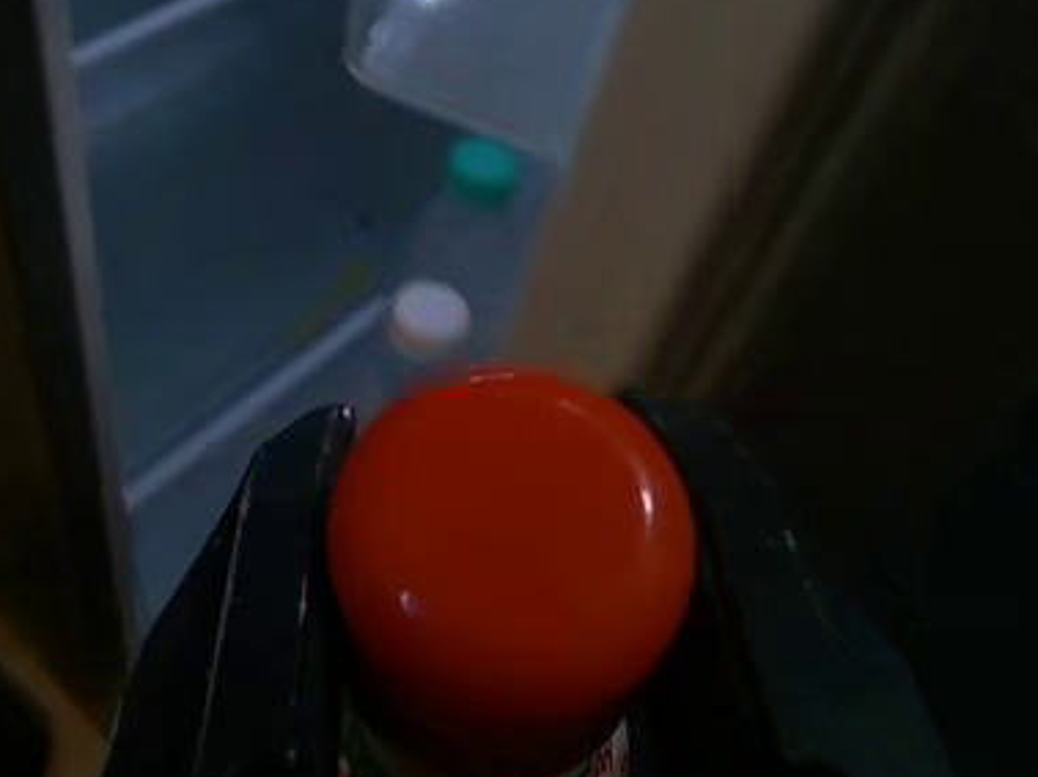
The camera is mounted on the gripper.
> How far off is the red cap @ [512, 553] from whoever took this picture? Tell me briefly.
In camera coordinates, the red cap @ [512, 553] has a depth of 7.4 centimetres.
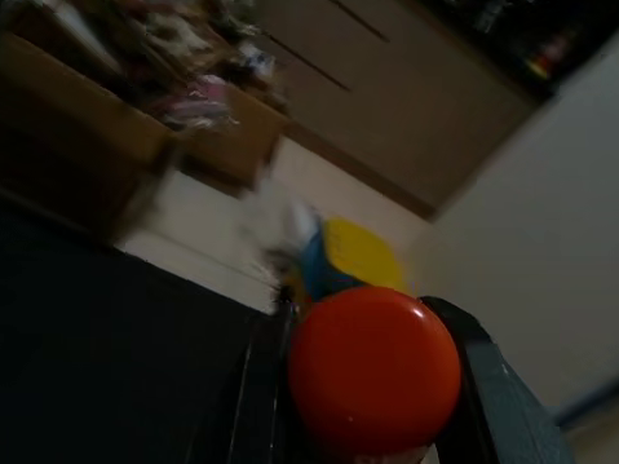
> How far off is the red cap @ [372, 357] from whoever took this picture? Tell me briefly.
In camera coordinates, the red cap @ [372, 357] has a depth of 7.4 centimetres.
